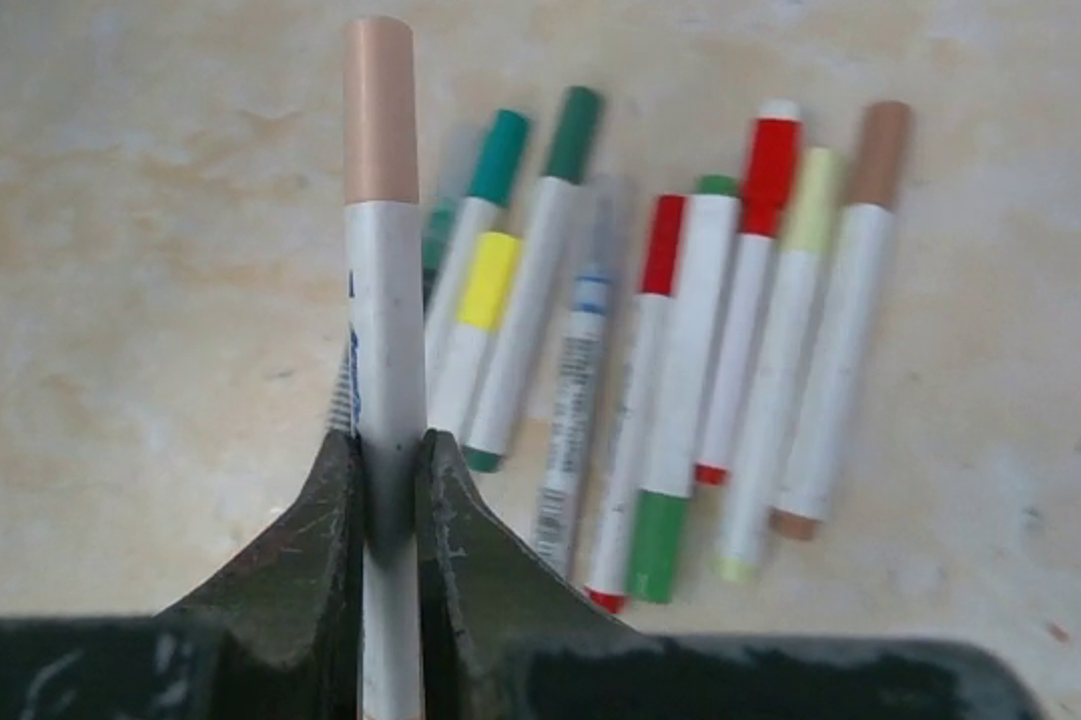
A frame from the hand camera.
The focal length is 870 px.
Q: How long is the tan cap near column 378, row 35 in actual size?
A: Looks like 3 centimeters.
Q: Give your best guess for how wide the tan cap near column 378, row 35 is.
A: It's about 1 centimeter across.
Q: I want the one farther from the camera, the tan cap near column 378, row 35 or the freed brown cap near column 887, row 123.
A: The freed brown cap is the more distant one.
